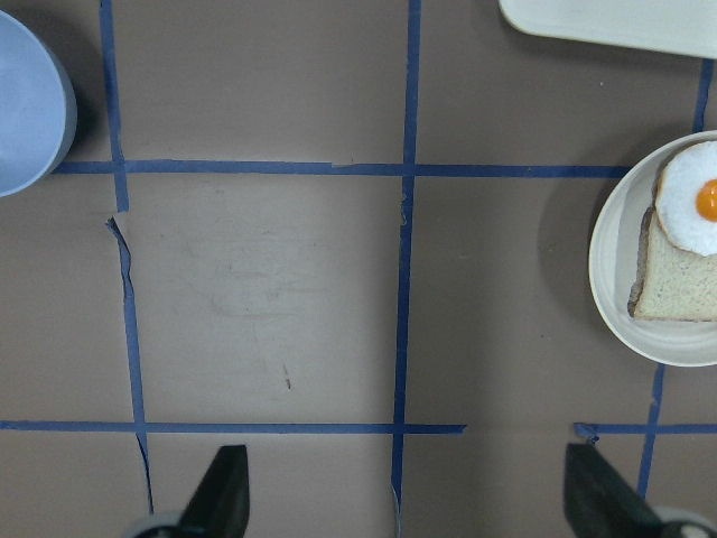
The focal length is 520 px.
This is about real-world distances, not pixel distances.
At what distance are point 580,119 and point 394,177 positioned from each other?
0.16 m

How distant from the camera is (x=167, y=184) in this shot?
16.99 inches

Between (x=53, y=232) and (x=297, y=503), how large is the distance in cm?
33.1

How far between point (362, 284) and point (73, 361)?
26.8 centimetres

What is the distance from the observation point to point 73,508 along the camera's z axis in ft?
1.64

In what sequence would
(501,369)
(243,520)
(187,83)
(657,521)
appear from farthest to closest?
1. (501,369)
2. (187,83)
3. (243,520)
4. (657,521)

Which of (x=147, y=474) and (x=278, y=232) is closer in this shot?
(x=278, y=232)

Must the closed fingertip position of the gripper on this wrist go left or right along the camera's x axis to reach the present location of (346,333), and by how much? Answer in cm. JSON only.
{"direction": "left", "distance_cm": 2.6}

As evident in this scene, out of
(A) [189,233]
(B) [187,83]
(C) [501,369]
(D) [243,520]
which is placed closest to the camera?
(D) [243,520]

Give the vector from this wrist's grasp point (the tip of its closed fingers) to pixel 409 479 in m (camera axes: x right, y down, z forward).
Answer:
(0.034, 0.142, 0.338)

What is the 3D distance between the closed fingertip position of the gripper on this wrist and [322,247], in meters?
0.30

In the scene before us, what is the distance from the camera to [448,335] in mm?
467

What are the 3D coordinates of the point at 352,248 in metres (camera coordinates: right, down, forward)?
(-0.008, -0.020, 0.447)

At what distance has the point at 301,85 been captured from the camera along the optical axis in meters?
0.42

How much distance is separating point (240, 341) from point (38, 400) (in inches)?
7.67

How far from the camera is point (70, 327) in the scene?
45.8 cm

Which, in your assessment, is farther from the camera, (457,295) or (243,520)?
(457,295)

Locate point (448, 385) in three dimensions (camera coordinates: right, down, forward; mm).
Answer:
(80, 105, 478)

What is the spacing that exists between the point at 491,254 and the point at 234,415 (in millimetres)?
274

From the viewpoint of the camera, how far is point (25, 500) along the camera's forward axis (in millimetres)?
496

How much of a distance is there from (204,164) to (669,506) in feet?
1.79

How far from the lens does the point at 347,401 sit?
18.87 inches

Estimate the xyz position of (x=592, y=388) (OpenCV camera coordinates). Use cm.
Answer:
(21.4, 10.9, 48.1)

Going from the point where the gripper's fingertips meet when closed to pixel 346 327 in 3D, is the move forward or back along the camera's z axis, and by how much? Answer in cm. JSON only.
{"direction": "forward", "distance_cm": 30.3}

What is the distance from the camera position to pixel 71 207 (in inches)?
17.10

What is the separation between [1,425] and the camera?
477 mm

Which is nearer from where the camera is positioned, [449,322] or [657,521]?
[657,521]
